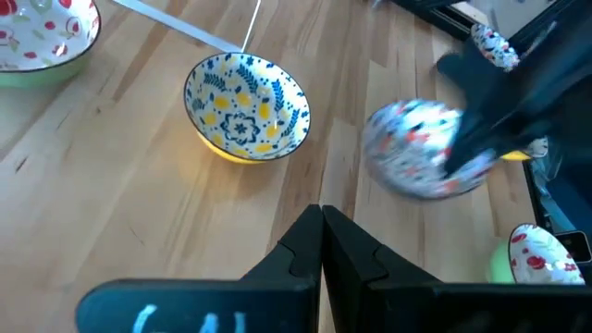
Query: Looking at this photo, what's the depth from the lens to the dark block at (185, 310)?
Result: Estimated at 3 cm.
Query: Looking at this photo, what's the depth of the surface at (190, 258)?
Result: Estimated at 25 cm.
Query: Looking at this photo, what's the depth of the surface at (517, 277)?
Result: Estimated at 37 cm.
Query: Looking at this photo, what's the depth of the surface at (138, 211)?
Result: Estimated at 25 cm.
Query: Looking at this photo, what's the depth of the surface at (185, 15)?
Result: Estimated at 37 cm.
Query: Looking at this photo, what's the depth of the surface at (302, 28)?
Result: Estimated at 45 cm.
